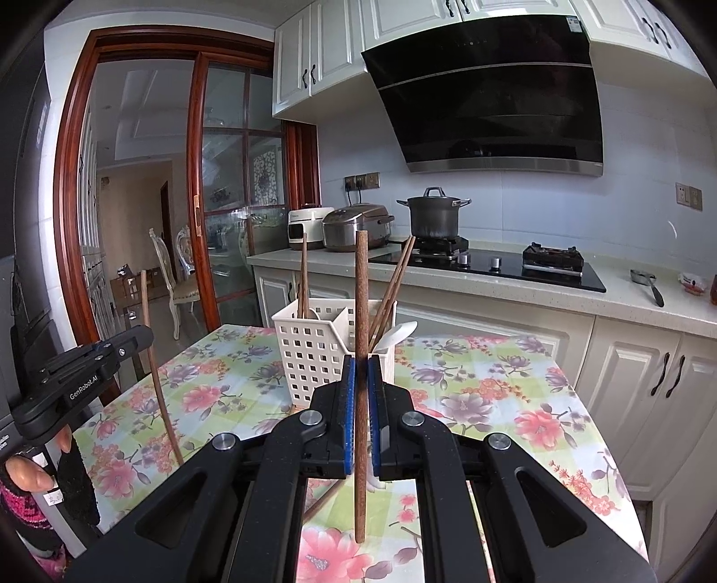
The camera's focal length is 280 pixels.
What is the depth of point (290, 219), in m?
1.43
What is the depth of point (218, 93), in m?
1.17
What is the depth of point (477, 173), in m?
1.10
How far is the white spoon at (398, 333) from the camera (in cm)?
34.9
